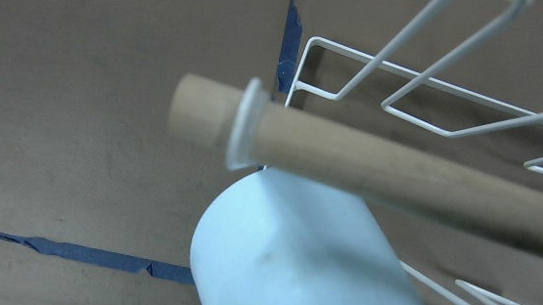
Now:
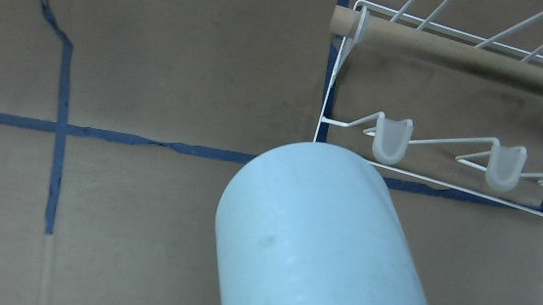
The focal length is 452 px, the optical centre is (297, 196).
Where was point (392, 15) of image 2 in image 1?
[366, 61]
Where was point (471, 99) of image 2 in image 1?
hidden
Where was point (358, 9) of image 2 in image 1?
[315, 50]
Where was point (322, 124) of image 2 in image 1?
hidden
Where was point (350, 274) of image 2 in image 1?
moved
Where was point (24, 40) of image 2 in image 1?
out of view
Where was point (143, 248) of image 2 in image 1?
out of view
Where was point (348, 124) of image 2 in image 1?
hidden
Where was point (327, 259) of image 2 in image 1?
moved
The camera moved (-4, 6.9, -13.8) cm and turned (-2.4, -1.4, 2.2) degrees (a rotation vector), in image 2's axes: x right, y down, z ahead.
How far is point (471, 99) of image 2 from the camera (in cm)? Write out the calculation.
Match in image 1: hidden, so can't triangulate
Depth ≈ 40.1 cm
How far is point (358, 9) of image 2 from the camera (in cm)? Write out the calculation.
Match in image 1: (315, 50)
Lens distortion: small
With the camera's turn undone = (315, 50) rotated by (2.4, 1.4, -2.2) degrees = (320, 28)
Disparity in x = 320 - 358 = -38 px
Pixels from centre = 320 - 297 = 23 px
Depth = (focal length · move right - pixels from centre · move ahead) / disparity = (452 · (-4) - 23 · (-13.8)) / (-38) = (-1808 - (-317.4)) / (-38) = -1490.6 / (-38) = 39.2 cm
